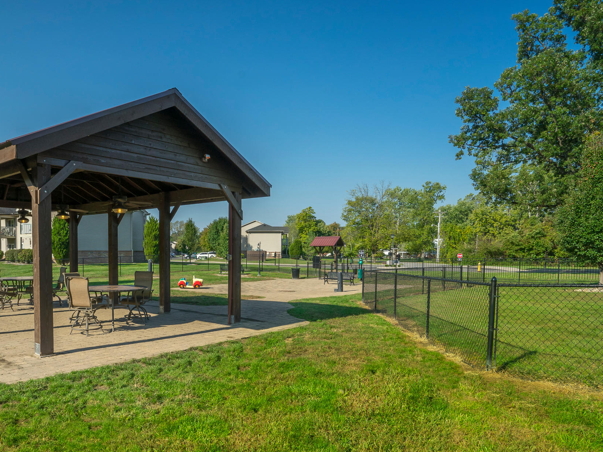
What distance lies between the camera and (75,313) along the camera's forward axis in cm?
1034

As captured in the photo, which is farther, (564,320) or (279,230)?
(279,230)

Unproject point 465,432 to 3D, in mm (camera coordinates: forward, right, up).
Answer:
(4013, 1577, -2020)

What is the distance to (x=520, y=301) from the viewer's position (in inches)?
612

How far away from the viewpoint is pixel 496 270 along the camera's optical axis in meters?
29.7

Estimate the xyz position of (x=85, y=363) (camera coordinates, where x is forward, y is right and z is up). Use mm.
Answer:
(5849, -3309, -2097)

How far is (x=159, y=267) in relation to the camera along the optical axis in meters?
11.0

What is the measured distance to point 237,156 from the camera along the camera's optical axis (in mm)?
9263

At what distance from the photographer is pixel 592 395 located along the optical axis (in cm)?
515

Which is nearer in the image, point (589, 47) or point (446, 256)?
point (589, 47)

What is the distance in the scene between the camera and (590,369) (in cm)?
625

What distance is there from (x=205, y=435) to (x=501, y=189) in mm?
29602

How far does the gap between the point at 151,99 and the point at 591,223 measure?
2078 cm

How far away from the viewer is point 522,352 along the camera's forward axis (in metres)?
7.27

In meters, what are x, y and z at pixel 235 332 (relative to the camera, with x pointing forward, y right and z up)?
(8.50, -1.45, -2.29)

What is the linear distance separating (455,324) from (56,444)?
7.67m

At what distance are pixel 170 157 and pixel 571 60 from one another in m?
28.5

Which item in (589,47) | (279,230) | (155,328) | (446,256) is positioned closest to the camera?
(155,328)

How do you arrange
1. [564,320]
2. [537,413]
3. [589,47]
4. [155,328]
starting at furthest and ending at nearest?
[589,47] > [564,320] > [155,328] > [537,413]

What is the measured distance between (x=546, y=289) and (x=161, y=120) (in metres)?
17.0

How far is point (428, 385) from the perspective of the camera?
5261 millimetres

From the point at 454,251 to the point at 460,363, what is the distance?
47.6 m

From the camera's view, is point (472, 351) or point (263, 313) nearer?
point (472, 351)
